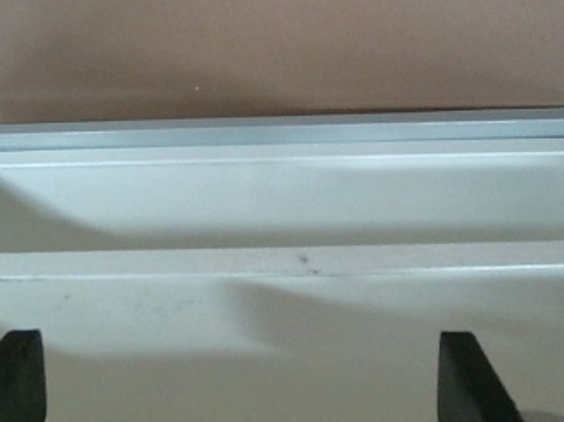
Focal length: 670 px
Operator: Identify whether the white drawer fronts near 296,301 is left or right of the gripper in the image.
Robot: Right, judging by the image.
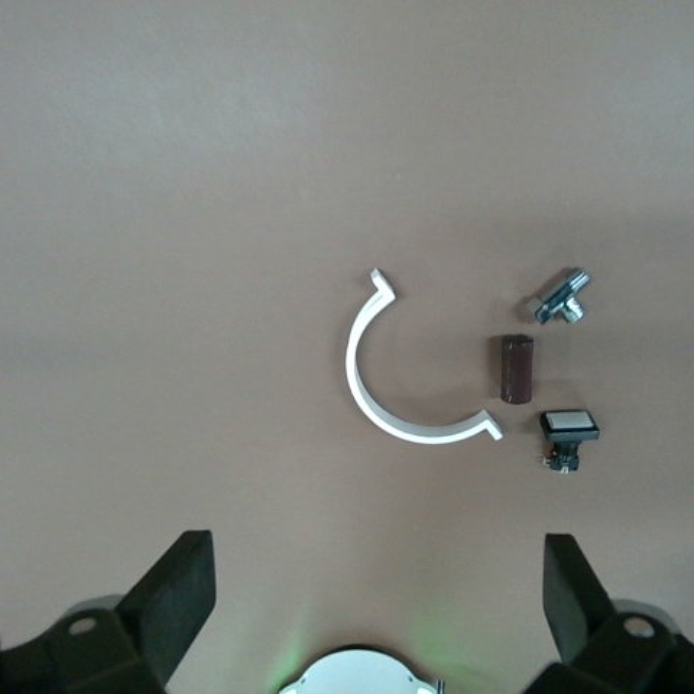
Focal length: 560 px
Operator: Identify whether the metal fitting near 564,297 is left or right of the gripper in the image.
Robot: Right, judging by the image.
